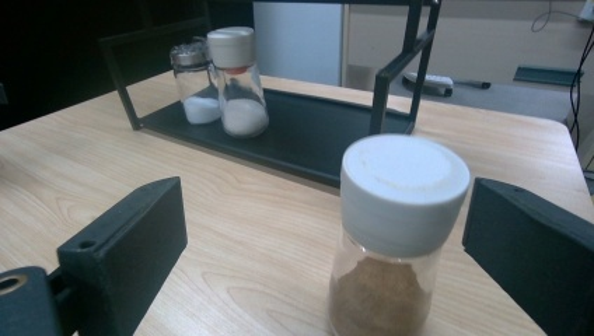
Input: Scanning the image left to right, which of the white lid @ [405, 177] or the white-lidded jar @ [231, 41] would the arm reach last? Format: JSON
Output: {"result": "the white lid"}
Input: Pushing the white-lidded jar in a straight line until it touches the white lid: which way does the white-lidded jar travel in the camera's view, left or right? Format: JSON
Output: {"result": "right"}
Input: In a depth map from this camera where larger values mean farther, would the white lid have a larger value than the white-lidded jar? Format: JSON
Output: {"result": "no"}
